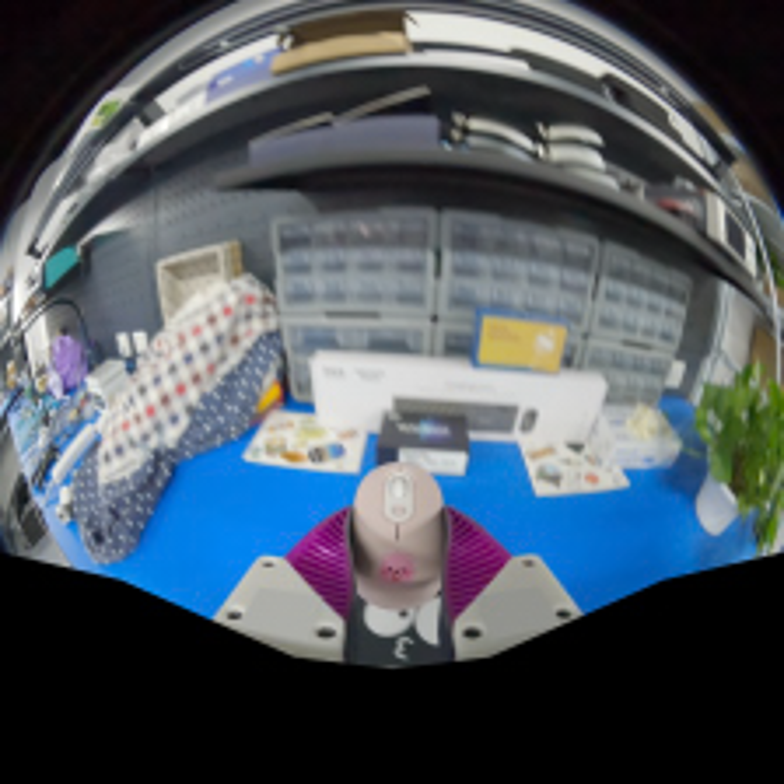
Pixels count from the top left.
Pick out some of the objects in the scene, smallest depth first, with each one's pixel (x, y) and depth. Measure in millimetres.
1. clear plastic container: [484, 257], 452 mm
2. yellow box: [502, 341], 453 mm
3. small black box: [439, 446], 464 mm
4. sticker sheet: [554, 470], 474 mm
5. clear plastic container: [383, 260], 480 mm
6. checkered fabric: [215, 334], 495 mm
7. clear plastic container: [635, 376], 516 mm
8. clear plastic container: [449, 337], 532 mm
9. white keyboard box: [351, 390], 533 mm
10. sticker sheet: [288, 439], 548 mm
11. clear plastic container: [306, 334], 563 mm
12. woven basket: [180, 278], 671 mm

